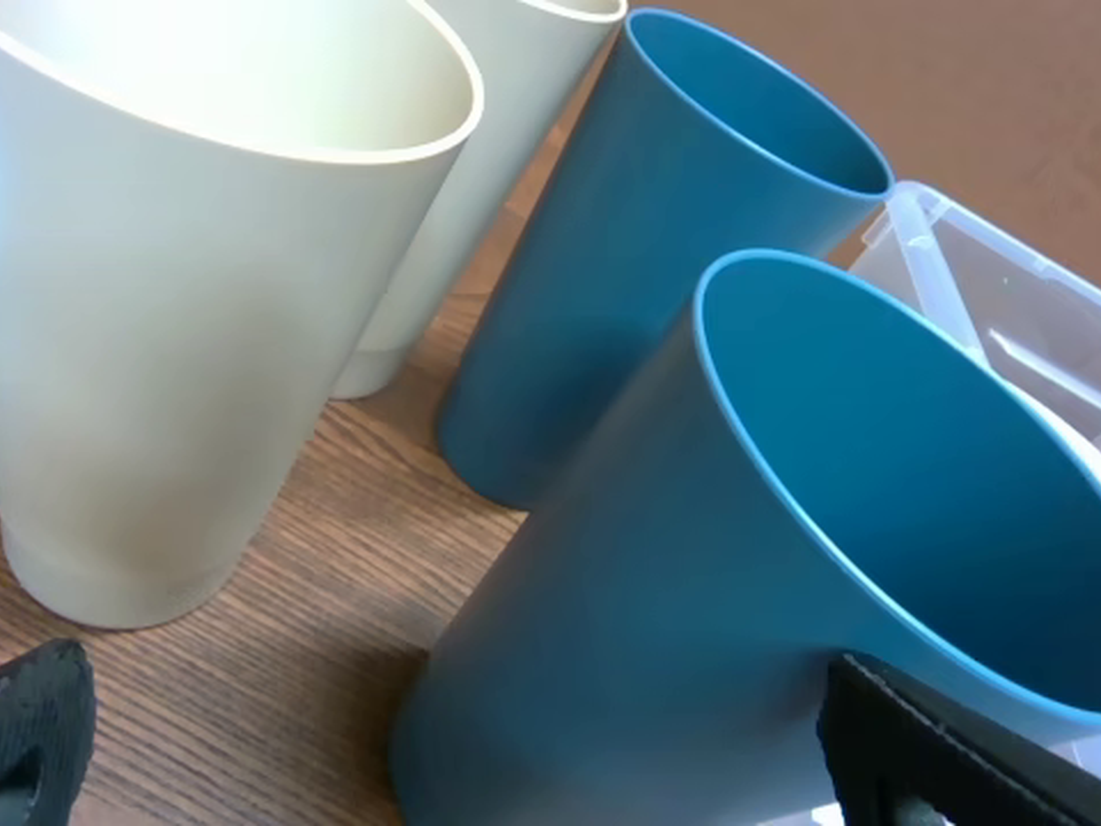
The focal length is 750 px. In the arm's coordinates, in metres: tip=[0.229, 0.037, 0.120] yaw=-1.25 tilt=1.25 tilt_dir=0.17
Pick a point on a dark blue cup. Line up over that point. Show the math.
Dark blue cup: at (719, 164)
Spot straight below the gripper: below the picture
Offset right in the picture ≈ 0.059 m
Offset up in the picture ≈ 0.136 m
Picture right, in the arm's axes = (cos(yaw), sin(yaw)) = (cos(-1.25), sin(-1.25)) = (0.315, -0.949)
Picture up, in the arm's axes = (-sin(yaw), cos(yaw)) = (0.949, 0.315)
Move = offset right · picture right + offset up · picture up = 0.059 · (0.315, -0.949) + 0.136 · (0.949, 0.315) = (0.148, -0.013) m
New position = tip + move = (0.229, 0.037) + (0.148, -0.013) = (0.377, 0.024) m
Distance to move = √(0.148² + (-0.013)²) = 0.149 m
Already lined up (within 0.02 m)? 0.149 ≥ 0.02, so no
